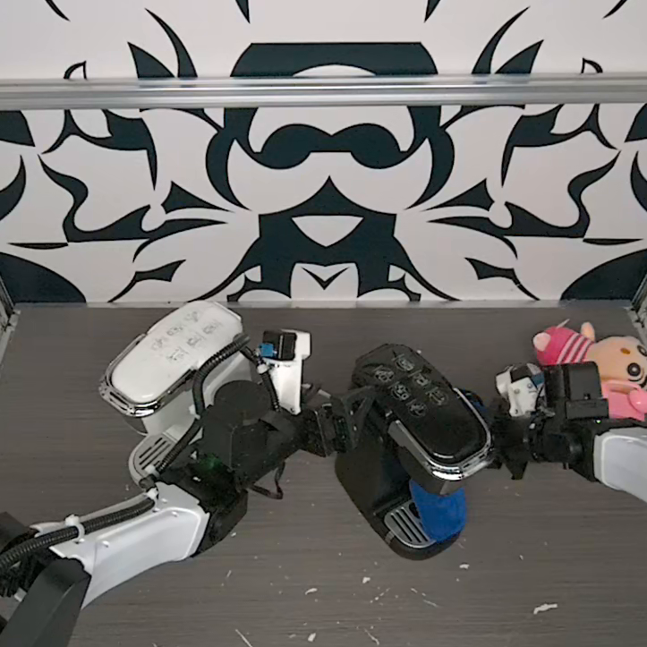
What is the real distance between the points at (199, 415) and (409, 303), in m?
0.702
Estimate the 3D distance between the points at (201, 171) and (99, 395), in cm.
42.2
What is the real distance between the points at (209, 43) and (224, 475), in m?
0.587
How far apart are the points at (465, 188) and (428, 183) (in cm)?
6.3
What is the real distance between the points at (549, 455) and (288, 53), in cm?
62.5
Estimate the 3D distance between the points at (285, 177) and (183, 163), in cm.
15.9
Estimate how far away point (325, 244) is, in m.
1.162
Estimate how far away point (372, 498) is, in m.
0.941
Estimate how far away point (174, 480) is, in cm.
66.6
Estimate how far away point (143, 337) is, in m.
0.862
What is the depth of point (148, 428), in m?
0.853
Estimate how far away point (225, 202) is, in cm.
110.2
